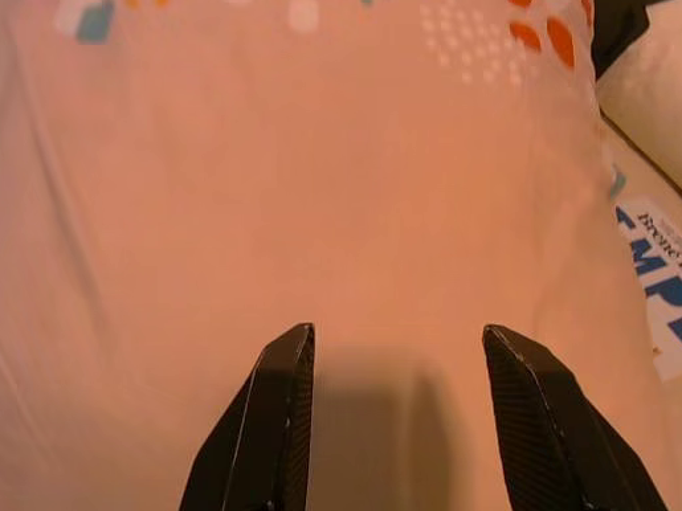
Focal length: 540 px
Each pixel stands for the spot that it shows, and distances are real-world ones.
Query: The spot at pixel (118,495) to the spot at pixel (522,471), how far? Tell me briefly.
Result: I'd say 19.5 centimeters.
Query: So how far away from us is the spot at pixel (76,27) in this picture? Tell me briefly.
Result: Estimated at 26.9 centimeters.
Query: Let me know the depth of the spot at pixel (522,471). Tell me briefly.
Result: 8.9 centimeters, roughly.
